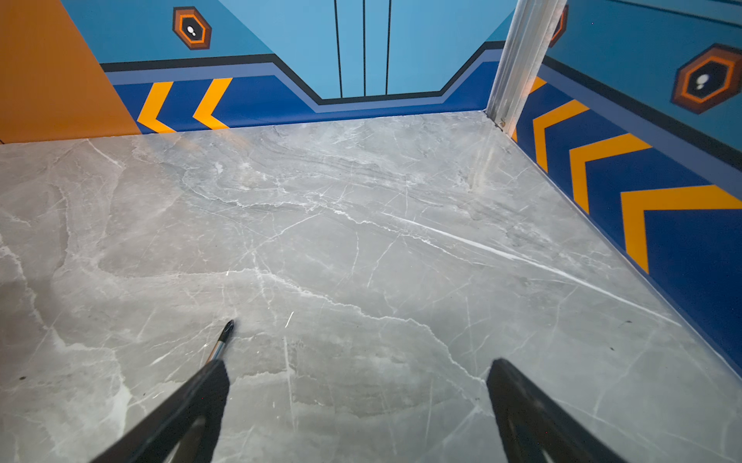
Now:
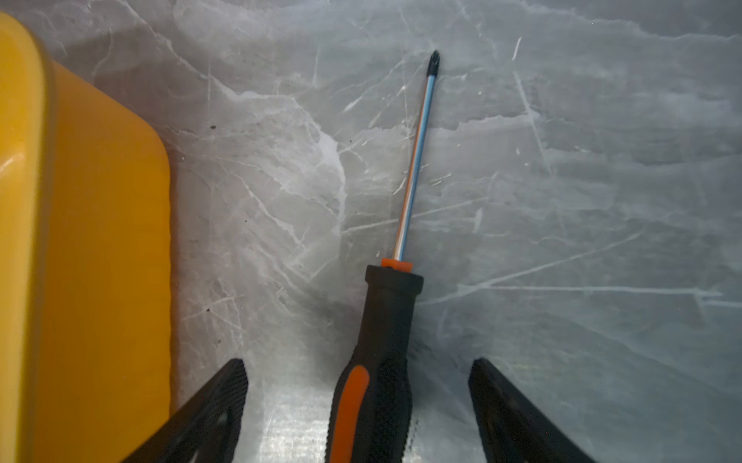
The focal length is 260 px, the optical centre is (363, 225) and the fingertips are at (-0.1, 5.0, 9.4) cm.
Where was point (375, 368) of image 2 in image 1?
out of view
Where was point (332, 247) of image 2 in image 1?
out of view
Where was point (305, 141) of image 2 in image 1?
[103, 393]
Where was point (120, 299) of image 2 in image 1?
out of view
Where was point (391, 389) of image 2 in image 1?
out of view
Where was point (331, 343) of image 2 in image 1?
out of view
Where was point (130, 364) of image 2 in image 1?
out of view
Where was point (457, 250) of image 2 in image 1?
out of view
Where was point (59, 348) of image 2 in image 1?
out of view
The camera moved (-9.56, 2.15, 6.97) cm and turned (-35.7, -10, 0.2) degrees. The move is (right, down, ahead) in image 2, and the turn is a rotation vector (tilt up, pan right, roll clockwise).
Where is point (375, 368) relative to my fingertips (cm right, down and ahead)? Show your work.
In image 1: out of view, so can't triangulate
Depth ≈ 9.7 cm
Right of the camera ≈ 0.4 cm
Down from the camera ≈ 5.0 cm
From the fingertips = (right, down, depth) − fingertips = (0.4, 5.0, 9.7) − (-0.1, 5.0, 9.4) = (0.5, 0.0, 0.3) cm
Would closing now pinch that exact spot? yes
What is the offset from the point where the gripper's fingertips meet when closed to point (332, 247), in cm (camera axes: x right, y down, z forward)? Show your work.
In image 1: out of view, so can't triangulate
Depth ≈ 13.2 cm
Right of the camera = (x − centre x) × depth ÷ focal length = (332 − 363) × 13.2 ÷ 260 = -1.6 cm
Down from the camera = (y − centre y) × depth ÷ focal length = (247 − 225) × 13.2 ÷ 260 = 1.1 cm
From the fingertips = (right, down, depth) − fingertips = (-1.6, 1.1, 13.2) − (-0.1, 5.0, 9.4) = (-1.5, -3.9, 3.8) cm
Would closing now pinch that exact spot? no
